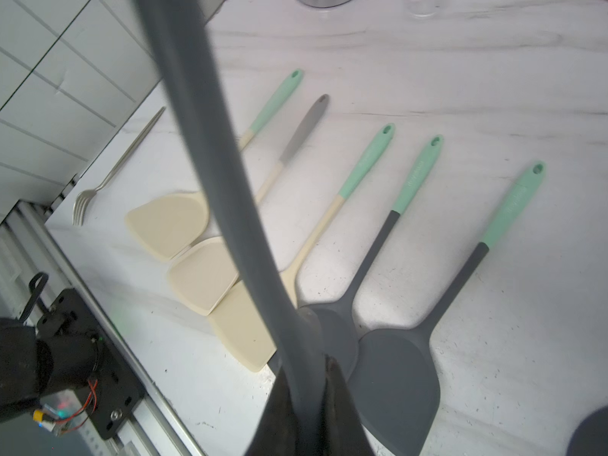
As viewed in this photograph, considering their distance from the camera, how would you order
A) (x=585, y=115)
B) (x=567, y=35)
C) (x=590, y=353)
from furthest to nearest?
(x=567, y=35) → (x=585, y=115) → (x=590, y=353)

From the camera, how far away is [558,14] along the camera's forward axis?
31.2cm

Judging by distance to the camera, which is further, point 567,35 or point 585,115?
point 567,35

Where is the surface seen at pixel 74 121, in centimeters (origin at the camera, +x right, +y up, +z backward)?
(-40.0, 17.5, -45.2)

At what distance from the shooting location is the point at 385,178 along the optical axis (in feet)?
1.047

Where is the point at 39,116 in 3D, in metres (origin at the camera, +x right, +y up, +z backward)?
(-0.424, 0.167, -0.415)

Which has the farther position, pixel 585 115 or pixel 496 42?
pixel 496 42

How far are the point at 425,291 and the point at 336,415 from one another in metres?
0.251

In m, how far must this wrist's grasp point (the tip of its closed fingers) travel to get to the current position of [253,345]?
0.196

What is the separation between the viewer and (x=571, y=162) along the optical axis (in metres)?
0.274

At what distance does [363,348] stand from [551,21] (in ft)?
1.439

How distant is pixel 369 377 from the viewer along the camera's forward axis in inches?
10.00

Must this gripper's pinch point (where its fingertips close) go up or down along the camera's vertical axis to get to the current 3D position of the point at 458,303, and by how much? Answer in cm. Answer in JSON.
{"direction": "down", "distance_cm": 2.5}

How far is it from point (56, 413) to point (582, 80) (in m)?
0.756

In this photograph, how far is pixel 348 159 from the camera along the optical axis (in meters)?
0.336

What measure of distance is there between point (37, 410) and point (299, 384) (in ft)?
1.508

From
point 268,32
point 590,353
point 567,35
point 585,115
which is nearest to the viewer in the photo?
point 590,353

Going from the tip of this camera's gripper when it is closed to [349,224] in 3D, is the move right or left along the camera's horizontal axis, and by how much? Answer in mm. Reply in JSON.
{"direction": "right", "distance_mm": 55}

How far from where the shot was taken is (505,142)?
0.966 ft

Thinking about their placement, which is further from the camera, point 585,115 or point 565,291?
point 585,115

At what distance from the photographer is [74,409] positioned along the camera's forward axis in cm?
34.2

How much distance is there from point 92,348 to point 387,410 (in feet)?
1.211

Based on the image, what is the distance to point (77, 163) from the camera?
1.608ft

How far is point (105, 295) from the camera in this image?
0.378m

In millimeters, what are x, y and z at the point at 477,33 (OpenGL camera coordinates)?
(230, 240, -332)

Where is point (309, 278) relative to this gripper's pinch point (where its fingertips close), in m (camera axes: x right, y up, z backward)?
(0.005, -0.008, -0.220)

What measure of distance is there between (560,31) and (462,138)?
0.570ft
